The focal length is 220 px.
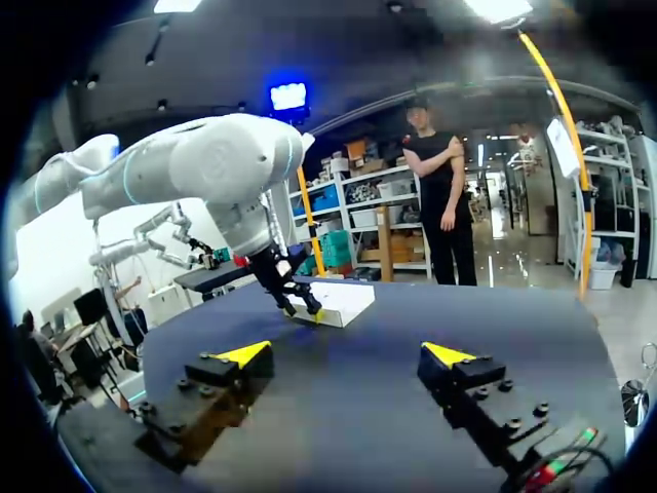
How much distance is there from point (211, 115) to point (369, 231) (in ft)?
11.204

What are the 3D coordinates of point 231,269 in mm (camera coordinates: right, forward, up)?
(-853, 1484, -48)

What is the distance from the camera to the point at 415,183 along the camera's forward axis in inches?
103.22

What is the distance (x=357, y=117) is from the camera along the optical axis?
9.436ft

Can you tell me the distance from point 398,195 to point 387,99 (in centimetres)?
159.7

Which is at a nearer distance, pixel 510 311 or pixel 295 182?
pixel 510 311

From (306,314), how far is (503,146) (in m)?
5.152

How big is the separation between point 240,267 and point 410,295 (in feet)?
4.278

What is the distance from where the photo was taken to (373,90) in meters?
2.374

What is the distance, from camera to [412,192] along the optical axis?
264.0 cm

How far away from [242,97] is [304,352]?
3.776 metres

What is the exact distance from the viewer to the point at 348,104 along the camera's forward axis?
8.927 feet

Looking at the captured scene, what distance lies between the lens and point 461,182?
1109 millimetres

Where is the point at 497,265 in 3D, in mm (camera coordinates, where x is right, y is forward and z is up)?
(2219, 2528, -31)

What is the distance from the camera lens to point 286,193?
3.836 meters

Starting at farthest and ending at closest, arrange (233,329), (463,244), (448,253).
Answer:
(448,253), (463,244), (233,329)

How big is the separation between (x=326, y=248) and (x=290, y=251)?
2573 mm

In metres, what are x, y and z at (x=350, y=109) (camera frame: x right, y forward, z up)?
(0.116, 2.860, 2.512)

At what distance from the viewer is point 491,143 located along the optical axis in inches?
125.00

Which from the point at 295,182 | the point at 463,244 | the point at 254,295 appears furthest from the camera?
the point at 295,182

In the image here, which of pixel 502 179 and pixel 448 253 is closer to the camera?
pixel 448 253

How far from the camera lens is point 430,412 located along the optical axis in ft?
0.657

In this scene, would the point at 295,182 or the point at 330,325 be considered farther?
the point at 295,182
